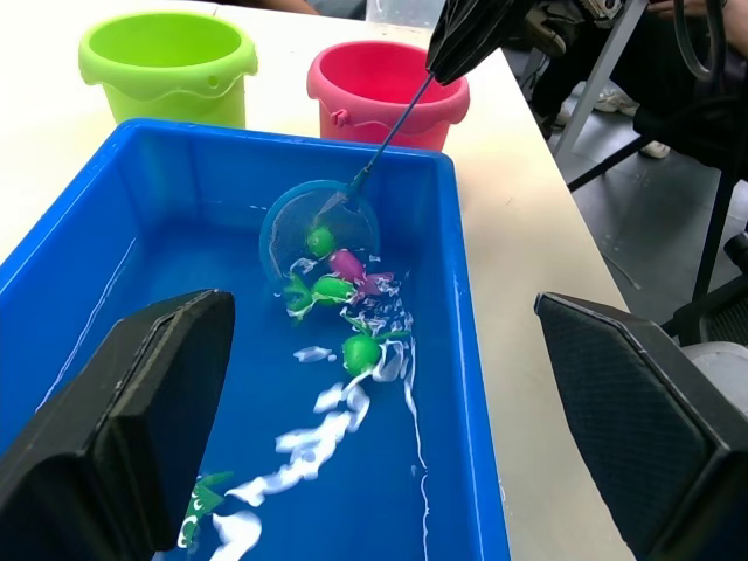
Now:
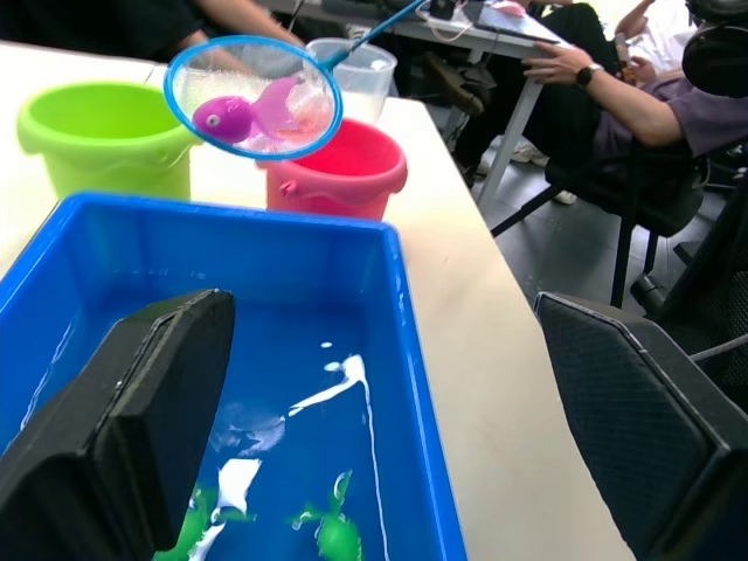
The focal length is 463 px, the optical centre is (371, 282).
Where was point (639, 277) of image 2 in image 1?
[736, 235]
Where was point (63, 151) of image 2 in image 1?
[118, 80]
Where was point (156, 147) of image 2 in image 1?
[207, 73]
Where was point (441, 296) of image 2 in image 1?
[502, 239]
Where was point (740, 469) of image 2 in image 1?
on the gripper
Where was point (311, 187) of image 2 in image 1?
[364, 115]
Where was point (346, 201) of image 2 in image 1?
[400, 130]
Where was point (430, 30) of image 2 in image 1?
out of view
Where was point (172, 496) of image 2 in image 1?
on the gripper
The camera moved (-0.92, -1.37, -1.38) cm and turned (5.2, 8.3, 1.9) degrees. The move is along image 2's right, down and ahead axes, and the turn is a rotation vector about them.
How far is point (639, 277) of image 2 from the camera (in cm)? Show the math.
In image 1: (736, 235)
Lens distortion: too large to triangulate
Estimated depth ≈ 66.1 cm
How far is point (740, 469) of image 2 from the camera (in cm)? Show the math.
In image 1: it moves with the camera, so can't triangulate
Estimated depth ≈ 5.6 cm
